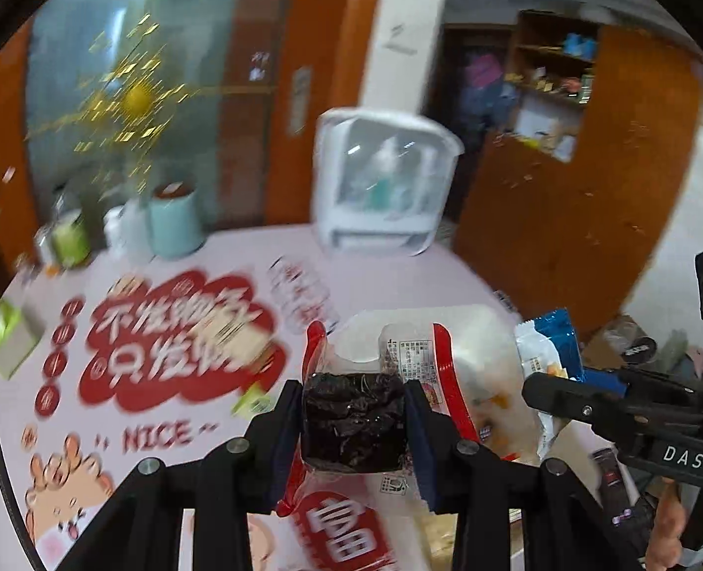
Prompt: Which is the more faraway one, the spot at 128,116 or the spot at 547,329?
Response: The spot at 128,116

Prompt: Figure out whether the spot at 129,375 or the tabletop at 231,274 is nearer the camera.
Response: The spot at 129,375

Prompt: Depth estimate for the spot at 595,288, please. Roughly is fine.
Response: Roughly 1312mm

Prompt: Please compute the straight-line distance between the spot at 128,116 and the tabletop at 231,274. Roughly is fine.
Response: Roughly 426mm

